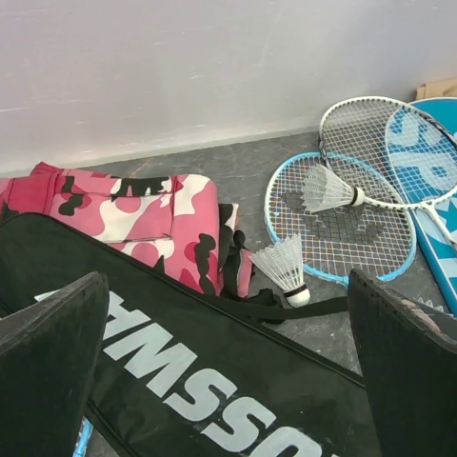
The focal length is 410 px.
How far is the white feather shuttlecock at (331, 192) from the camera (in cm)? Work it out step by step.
True span ≈ 4.8 cm
Edge pixels: (328, 169), (334, 206)
Span in pixels = √((334 − 328)² + (206 − 169)²) = 37 px
Depth = focal length × true span / span in pixels = 410 × 4.8 / 37 = 53.2 cm
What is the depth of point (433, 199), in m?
0.550
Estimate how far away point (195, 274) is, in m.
0.430
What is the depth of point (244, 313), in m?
0.420
